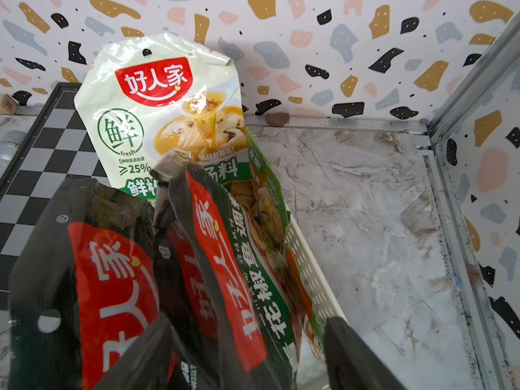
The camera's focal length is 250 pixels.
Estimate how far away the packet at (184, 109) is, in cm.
27.9
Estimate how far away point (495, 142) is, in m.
0.371
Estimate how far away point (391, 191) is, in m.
0.397
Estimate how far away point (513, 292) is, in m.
0.334
